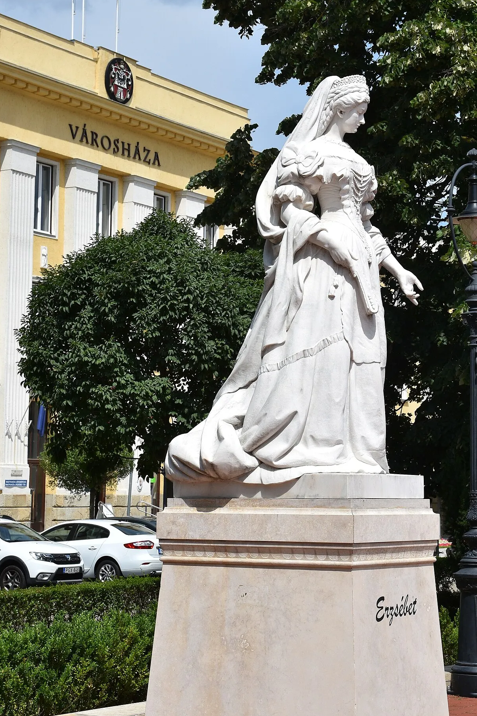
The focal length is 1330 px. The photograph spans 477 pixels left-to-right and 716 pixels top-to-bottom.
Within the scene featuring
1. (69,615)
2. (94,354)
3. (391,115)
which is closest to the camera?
(69,615)

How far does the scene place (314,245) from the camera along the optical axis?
8424 mm

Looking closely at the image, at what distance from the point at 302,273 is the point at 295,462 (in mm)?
1191

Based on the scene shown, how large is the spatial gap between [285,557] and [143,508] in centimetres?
4392

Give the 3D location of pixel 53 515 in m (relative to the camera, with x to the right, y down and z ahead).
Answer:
(-6.58, 5.59, 47.87)

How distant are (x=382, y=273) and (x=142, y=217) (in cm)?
3260

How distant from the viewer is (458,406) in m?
19.7

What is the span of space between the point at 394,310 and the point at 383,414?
39.2ft

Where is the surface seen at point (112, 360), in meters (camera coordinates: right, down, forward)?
(-2.62, 0.05, 27.90)

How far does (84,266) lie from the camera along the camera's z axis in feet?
96.7

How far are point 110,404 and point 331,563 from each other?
66.5ft

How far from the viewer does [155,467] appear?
29352 millimetres

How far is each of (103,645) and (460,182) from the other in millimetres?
10494

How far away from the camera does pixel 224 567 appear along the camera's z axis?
26.5 feet

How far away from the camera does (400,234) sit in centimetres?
2033

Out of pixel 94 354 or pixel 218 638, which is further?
pixel 94 354

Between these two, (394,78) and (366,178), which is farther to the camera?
(394,78)

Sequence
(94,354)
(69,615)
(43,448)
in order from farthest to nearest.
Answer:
(43,448)
(94,354)
(69,615)

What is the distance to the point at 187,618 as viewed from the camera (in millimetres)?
8212

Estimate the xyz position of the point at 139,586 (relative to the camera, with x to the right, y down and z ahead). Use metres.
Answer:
(-1.32, 3.05, 17.93)

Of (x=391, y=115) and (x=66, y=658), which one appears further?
(x=391, y=115)

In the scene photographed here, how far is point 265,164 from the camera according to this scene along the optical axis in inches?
813

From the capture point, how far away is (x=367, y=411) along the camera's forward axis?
834 cm
